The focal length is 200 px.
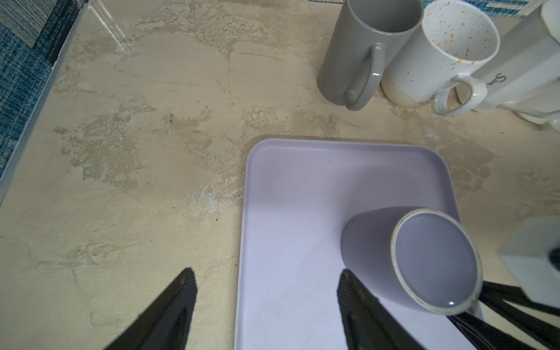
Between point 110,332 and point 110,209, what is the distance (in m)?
0.124

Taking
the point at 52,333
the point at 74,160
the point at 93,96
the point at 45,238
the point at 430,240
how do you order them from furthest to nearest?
the point at 93,96 > the point at 74,160 > the point at 45,238 > the point at 52,333 > the point at 430,240

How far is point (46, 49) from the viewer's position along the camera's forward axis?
0.344 meters

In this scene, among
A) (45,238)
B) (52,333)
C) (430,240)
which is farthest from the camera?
(45,238)

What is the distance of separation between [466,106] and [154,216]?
383mm

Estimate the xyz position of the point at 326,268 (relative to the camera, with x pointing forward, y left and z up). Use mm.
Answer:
(231, -68, -110)

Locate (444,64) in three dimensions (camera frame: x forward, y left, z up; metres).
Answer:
(0.217, -0.195, 0.108)

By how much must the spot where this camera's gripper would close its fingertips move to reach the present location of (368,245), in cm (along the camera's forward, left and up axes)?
(9.1, -9.5, -1.7)

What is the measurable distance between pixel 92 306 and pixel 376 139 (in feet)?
1.309

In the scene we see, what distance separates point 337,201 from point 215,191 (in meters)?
0.159

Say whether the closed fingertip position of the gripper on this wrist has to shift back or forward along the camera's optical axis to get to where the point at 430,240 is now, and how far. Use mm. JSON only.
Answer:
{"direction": "forward", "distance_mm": 70}

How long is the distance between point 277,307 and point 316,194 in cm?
12.9

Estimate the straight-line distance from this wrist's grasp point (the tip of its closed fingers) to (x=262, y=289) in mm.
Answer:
148

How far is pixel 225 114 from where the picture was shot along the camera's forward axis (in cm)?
28.6

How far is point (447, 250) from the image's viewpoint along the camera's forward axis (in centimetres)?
16.1

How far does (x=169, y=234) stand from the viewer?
0.237 m

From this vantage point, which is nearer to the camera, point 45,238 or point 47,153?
point 45,238

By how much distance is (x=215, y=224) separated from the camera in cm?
24.2

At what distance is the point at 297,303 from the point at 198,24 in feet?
1.365

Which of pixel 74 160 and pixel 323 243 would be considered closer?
pixel 323 243

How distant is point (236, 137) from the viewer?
0.276m

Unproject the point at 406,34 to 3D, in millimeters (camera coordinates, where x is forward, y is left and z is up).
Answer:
(191, -135, 123)

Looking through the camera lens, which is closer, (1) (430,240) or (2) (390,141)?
(1) (430,240)

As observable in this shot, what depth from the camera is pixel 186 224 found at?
0.241 metres

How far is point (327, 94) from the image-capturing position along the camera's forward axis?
292 millimetres

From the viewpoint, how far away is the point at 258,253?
232 mm

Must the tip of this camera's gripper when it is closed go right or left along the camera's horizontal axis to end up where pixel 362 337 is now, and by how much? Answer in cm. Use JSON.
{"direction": "right", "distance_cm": 3.4}
